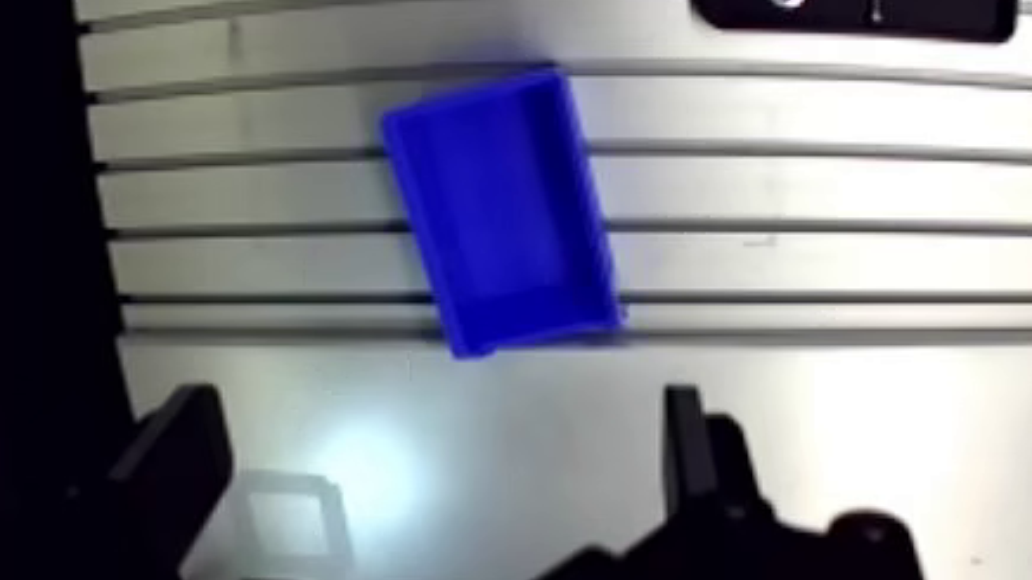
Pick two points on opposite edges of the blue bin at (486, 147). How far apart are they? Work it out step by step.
Physical size ≈ 10.5 cm
Edges: (417, 240), (596, 194)
Size in pixels = sqrt((596 - 417)^2 + (240 - 194)^2) = 185 px
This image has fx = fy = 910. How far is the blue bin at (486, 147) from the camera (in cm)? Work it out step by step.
Depth = focal length * physical size / size in pixels = 910 * 10.5 / 185 = 51.6 cm
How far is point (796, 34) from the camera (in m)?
0.53
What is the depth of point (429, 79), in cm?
54.6
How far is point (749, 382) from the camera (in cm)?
60.2
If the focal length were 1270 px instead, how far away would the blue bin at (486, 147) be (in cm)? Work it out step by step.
Depth = focal length * physical size / size in pixels = 1270 * 10.5 / 185 = 72.1 cm
